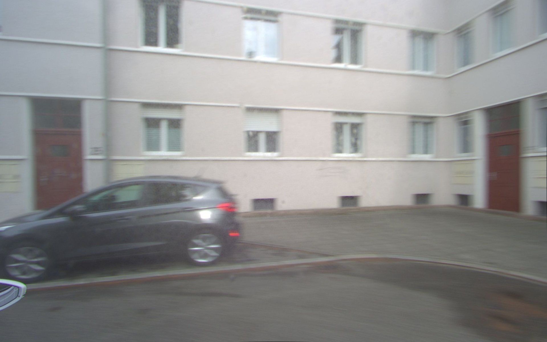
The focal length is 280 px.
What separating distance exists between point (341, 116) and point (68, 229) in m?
8.24

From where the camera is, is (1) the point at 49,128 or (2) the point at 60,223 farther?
(1) the point at 49,128

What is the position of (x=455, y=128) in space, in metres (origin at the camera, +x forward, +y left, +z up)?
(10.35, -6.74, 1.70)

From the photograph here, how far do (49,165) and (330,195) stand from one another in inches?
329

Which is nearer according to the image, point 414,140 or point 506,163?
point 506,163

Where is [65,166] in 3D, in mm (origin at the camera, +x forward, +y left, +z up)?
(7809, 5812, 255)

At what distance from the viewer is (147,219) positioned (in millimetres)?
4403

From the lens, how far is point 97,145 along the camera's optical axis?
25.6 feet

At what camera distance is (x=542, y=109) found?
776 cm

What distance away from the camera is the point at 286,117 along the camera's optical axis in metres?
9.14

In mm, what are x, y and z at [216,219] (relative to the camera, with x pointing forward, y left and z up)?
(4613, 937, -686)

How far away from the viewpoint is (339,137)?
10.3m

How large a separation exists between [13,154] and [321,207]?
885 centimetres

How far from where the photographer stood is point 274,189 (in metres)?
9.05

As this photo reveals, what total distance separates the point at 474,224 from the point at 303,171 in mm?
4942

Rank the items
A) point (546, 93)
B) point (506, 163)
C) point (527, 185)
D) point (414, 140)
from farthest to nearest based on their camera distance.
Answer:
point (414, 140), point (506, 163), point (527, 185), point (546, 93)

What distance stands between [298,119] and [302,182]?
2.00 meters

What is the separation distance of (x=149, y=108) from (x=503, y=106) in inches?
430

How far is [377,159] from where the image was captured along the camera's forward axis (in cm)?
992

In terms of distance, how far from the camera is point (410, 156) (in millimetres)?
10380

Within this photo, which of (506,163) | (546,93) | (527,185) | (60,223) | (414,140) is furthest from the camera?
(414,140)

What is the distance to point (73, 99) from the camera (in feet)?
25.4

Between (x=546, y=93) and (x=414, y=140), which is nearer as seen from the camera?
(x=546, y=93)
